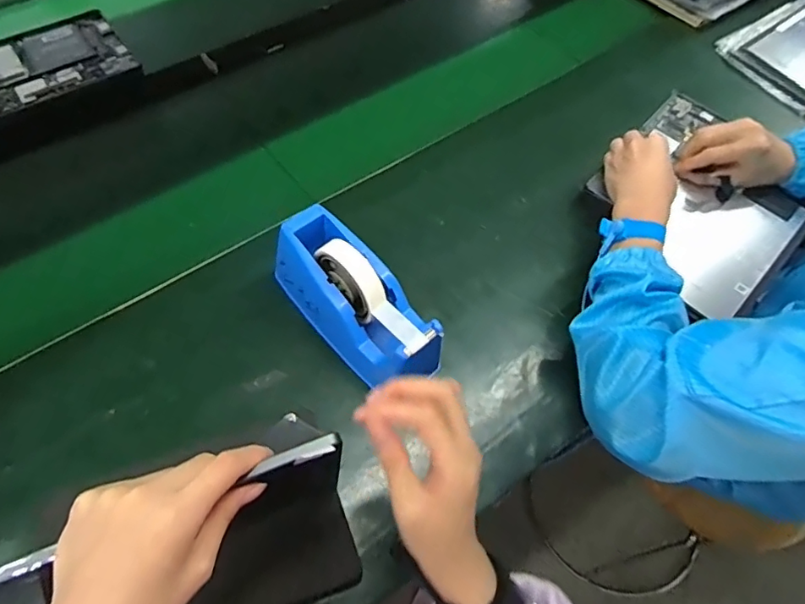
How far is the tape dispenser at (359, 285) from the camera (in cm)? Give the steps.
Endpoints: (287, 218), (432, 375)
Real span ≈ 21.6 cm
Span in the image = √((432 - 287)² + (375 - 218)²) = 214 px
Focal length ≈ 540 px
Distance = focal length · real span / span in the image = 540 · 21.6 / 214 = 54.5 cm
